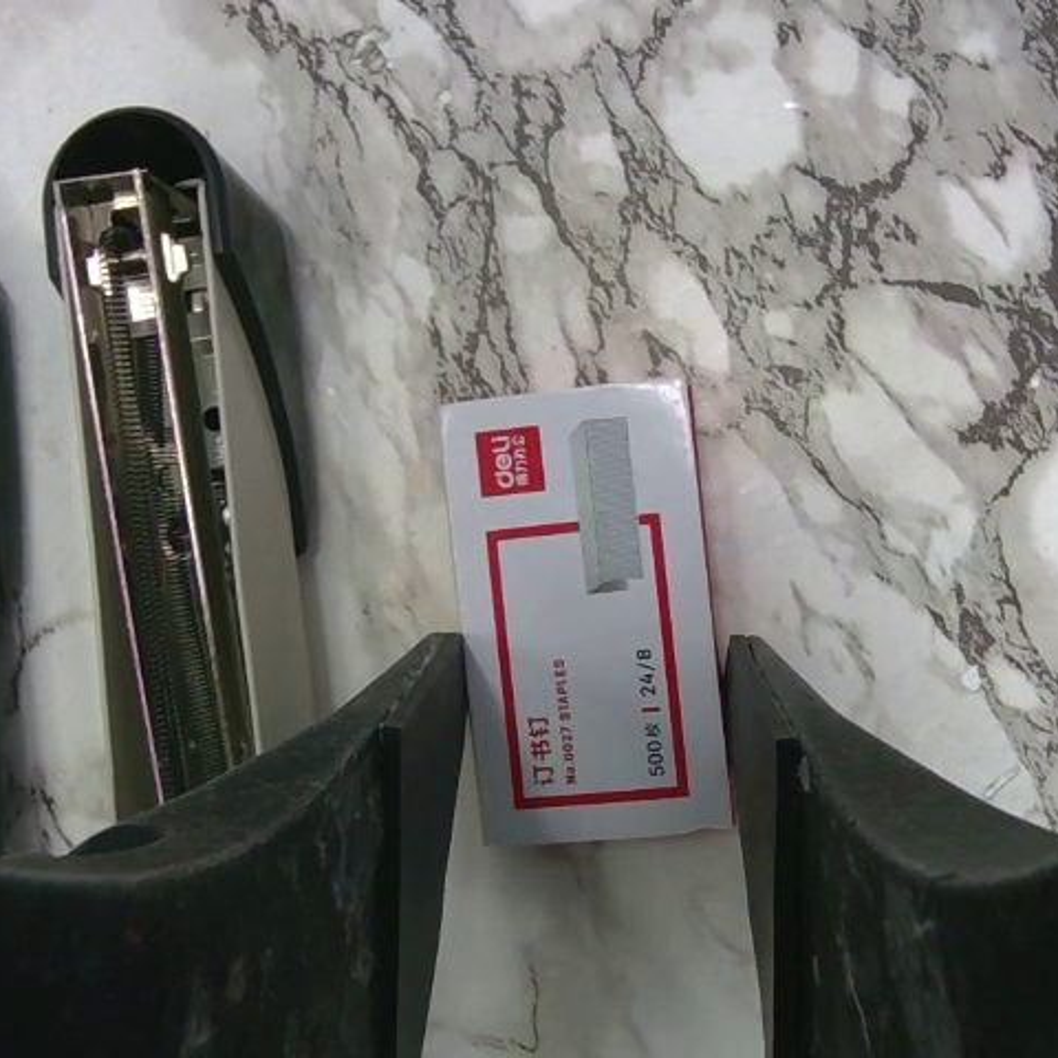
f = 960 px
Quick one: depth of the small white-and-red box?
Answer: About 14.8 cm.
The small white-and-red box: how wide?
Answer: About 3.8 cm.
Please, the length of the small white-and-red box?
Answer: About 7.0 cm.
